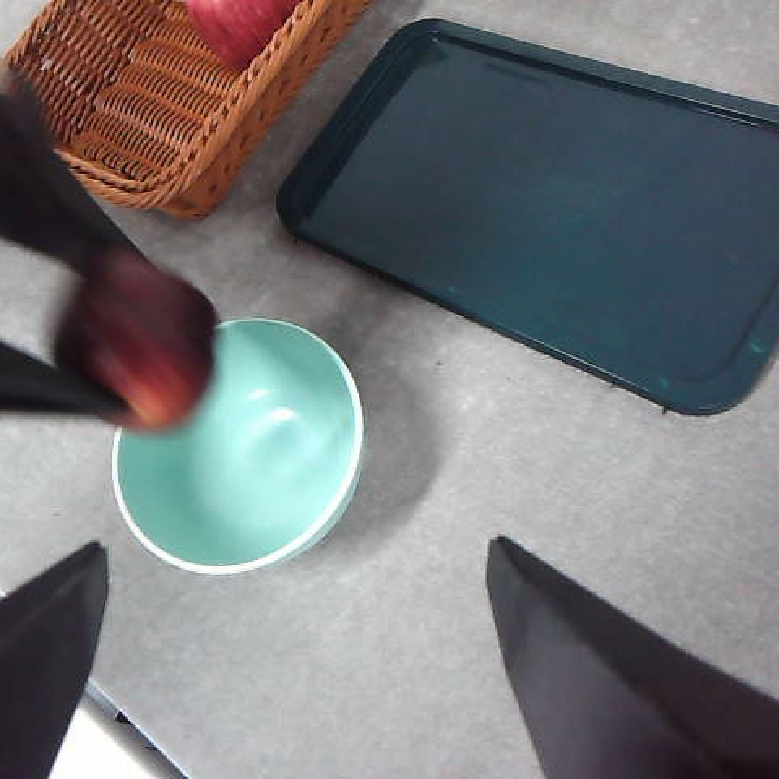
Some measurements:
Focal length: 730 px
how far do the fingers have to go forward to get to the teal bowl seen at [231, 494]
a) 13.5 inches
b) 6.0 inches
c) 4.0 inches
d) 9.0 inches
d
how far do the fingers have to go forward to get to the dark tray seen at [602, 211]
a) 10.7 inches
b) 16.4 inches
a
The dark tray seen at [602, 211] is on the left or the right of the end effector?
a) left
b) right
b
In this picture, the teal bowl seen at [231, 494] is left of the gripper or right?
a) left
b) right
a
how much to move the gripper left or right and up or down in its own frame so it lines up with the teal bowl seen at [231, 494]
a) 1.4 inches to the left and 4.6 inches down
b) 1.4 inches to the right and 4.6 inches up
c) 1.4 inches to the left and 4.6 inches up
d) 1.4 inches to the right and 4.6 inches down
a
